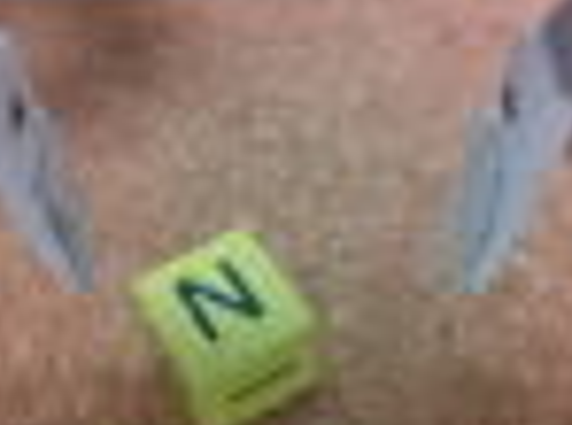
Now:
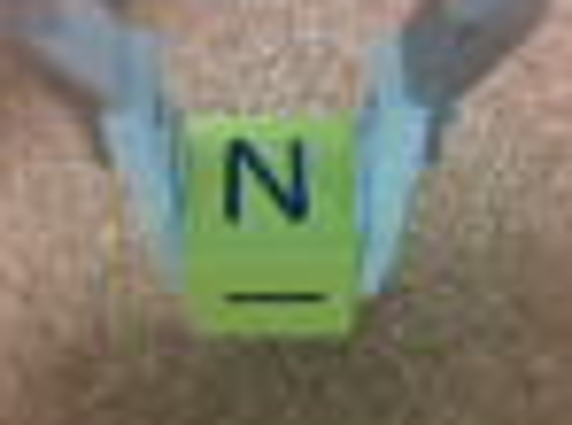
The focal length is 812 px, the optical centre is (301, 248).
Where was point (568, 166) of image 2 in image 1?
[523, 302]
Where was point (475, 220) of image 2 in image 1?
[422, 336]
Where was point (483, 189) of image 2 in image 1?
[437, 309]
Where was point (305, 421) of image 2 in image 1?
out of view
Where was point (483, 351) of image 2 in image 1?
out of view
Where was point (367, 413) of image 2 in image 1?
out of view
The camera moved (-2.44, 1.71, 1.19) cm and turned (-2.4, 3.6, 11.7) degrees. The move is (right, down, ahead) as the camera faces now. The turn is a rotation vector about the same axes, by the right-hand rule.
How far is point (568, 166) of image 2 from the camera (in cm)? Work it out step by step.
Same point in image 1: (523, 302)
Lens distortion: small
With the camera's turn undone = (523, 302) rotated by (2.4, -3.6, -11.7) degrees = (472, 227)
Parallax in x = 472 - 568 = -96 px
Pixels from centre = 472 - 301 = 171 px
Depth = (focal length · move right - pixels from centre · move ahead) / parallax = (812 · (-2.44) - 171 · 1.19) / (-96) = (-1981.28 - 203.49) / (-96) = -2184.77 / (-96) = 22.8 cm
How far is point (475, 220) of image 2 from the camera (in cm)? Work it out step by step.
Same point in image 1: (422, 336)
Lens distortion: small
With the camera's turn undone = (422, 336) rotated by (2.4, -3.6, -11.7) degrees = (382, 281)
Parallax in x = 382 - 475 = -93 px
Pixels from centre = 382 - 301 = 81 px
Depth = (focal length · move right - pixels from centre · move ahead) / parallax = (812 · (-2.44) - 81 · 1.19) / (-93) = (-1981.28 - 96.39) / (-93) = -2077.67 / (-93) = 22.3 cm
